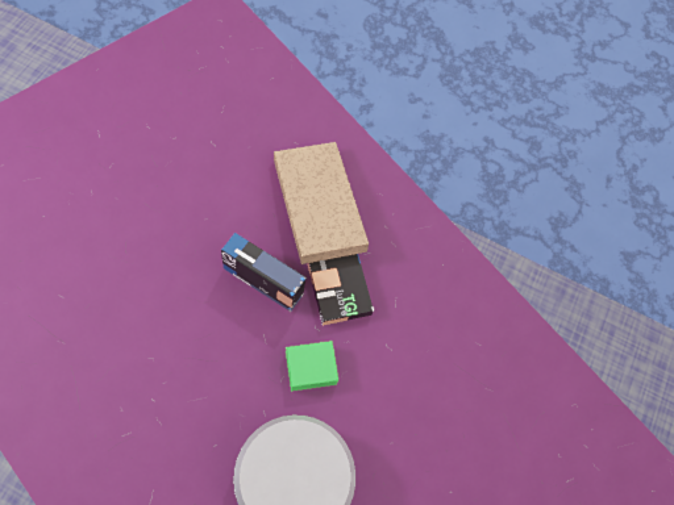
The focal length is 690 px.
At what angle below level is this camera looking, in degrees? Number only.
66
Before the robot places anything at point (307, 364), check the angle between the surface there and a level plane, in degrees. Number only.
0
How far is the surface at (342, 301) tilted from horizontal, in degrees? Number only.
0
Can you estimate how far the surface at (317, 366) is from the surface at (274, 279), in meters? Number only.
0.074
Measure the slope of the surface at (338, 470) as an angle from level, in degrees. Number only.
0
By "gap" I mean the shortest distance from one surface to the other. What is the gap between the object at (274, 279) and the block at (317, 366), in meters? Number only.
0.033
